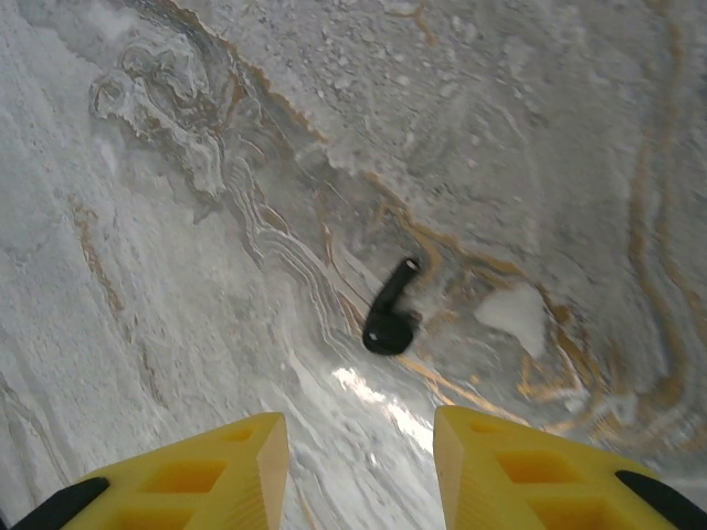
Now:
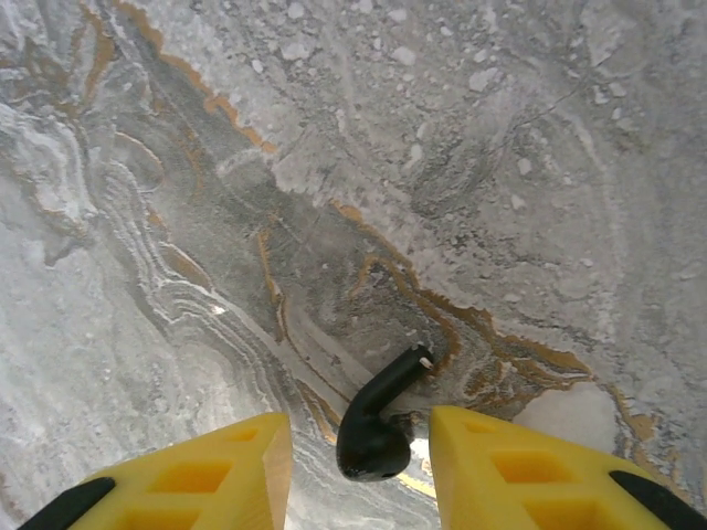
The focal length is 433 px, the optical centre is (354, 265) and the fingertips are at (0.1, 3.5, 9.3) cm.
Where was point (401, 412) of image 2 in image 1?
[403, 311]
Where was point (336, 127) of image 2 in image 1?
[364, 126]
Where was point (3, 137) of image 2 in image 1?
[179, 148]
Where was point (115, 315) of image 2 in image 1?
[230, 254]
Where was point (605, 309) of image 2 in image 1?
[531, 230]
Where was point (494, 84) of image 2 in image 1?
[455, 92]
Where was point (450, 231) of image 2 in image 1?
[431, 184]
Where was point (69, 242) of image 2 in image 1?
[208, 209]
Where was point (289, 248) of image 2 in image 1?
[335, 203]
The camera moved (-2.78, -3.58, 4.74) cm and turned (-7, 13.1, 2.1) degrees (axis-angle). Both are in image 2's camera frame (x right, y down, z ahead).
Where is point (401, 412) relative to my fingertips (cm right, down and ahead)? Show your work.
Match in image 1: (403, 311)
Lens distortion: small
With the camera's turn undone = (403, 311) rotated by (7, -13.1, -2.1) degrees = (304, 258)
Shift in y = 258 - 412 = -154 px
Pixels from centre = 258 - 265 = -7 px
Depth = (focal length * move down - pixels from centre * move ahead) / shift = (433 * (-3.58) - (-7) * 4.74) / (-154) = (-1550.14 - (-33.18)) / (-154) = -1516.96 / (-154) = 9.9 cm
Right of the camera = (x - centre x) * depth / focal length = (401 - 354) * 9.9 / 433 = 1.1 cm
Down from the camera = (y - centre y) * depth / focal length = (412 - 265) * 9.9 / 433 = 3.4 cm
From the fingertips = (right, down, depth) - fingertips = (1.1, 3.4, 9.9) - (0.1, 3.5, 9.3) = (1.0, -0.1, 0.6) cm
If I closed now, would that point be between the fingertips? maybe
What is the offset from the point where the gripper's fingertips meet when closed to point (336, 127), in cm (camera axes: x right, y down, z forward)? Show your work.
Match in image 1: (364, 126)
Lens distortion: small
With the camera's turn undone = (364, 126) rotated by (7, -13.1, -2.1) degrees = (255, 62)
Shift in x = 255 - 336 = -81 px
Pixels from centre = 255 - 354 = -99 px
Depth = (focal length * move right - pixels from centre * move ahead) / shift = (433 * (-2.78) - (-99) * 4.74) / (-81) = (-1203.74 - (-469.26)) / (-81) = -734.48 / (-81) = 9.1 cm
Right of the camera = (x - centre x) * depth / focal length = (336 - 354) * 9.1 / 433 = -0.4 cm
Down from the camera = (y - centre y) * depth / focal length = (127 - 265) * 9.1 / 433 = -2.9 cm
From the fingertips = (right, down, depth) - fingertips = (-0.4, -2.9, 9.1) - (0.1, 3.5, 9.3) = (-0.5, -6.4, -0.2) cm
If I closed now, would that point be between the fingertips? no
